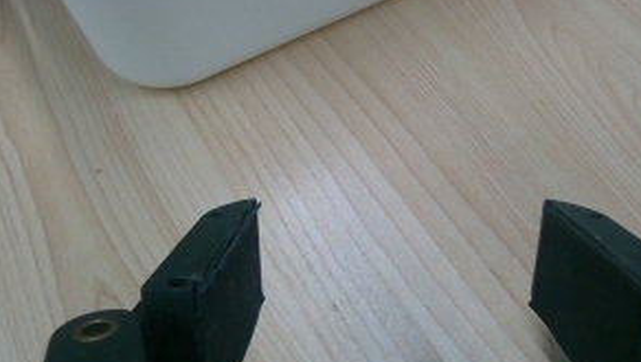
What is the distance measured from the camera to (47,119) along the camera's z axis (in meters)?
0.210

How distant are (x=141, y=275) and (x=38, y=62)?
12.2 centimetres

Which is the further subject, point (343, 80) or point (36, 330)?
point (343, 80)

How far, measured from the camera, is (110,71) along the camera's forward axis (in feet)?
0.735

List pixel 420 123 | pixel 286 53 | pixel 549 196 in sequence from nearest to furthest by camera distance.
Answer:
pixel 549 196, pixel 420 123, pixel 286 53

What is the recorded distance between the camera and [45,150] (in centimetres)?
20.2

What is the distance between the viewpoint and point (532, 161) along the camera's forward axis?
192 mm

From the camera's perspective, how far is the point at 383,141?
0.199 meters

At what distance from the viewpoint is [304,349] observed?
15.6cm

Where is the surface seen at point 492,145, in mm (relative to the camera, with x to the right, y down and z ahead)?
(73, -15, 197)

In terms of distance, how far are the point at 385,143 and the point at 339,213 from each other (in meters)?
0.038

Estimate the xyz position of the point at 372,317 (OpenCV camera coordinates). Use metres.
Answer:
(0.018, 0.047, 0.161)

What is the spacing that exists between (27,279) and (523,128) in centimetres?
20.0

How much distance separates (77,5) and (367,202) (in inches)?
5.10

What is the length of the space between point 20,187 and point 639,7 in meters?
0.301

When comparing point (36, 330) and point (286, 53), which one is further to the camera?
point (286, 53)

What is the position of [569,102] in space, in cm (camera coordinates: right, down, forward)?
(11.2, -3.6, 20.8)

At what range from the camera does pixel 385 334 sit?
0.517 feet

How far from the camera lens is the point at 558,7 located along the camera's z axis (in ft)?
0.790

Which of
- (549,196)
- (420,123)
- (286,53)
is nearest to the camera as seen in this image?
(549,196)

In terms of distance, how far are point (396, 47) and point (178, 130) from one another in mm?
107

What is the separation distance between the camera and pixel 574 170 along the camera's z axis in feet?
0.620

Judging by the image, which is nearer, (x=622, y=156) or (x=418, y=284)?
(x=418, y=284)
